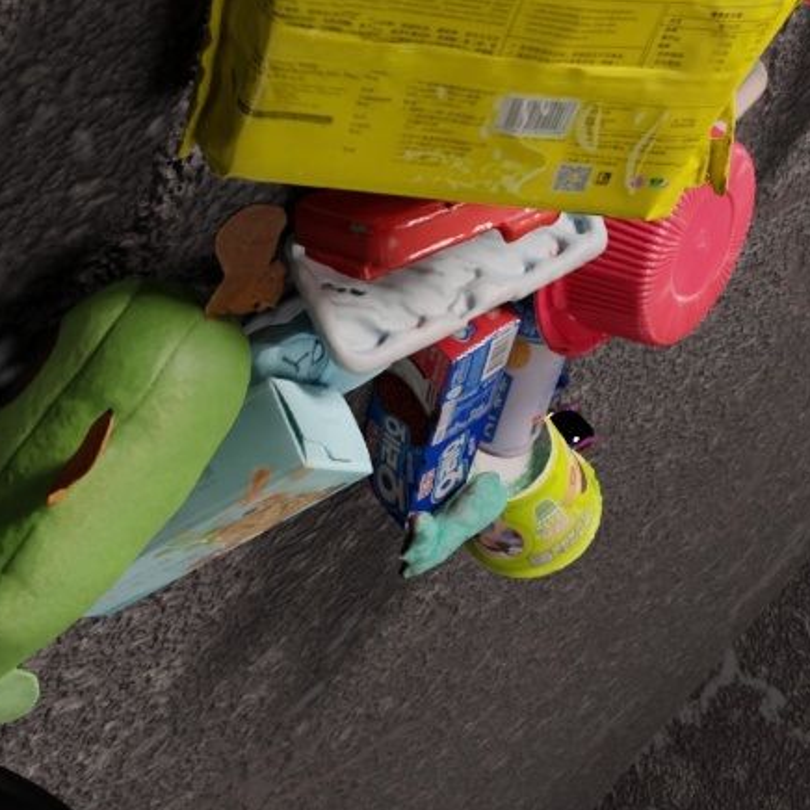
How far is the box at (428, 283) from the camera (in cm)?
88.5
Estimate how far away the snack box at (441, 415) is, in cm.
107.3
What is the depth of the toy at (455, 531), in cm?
112.6
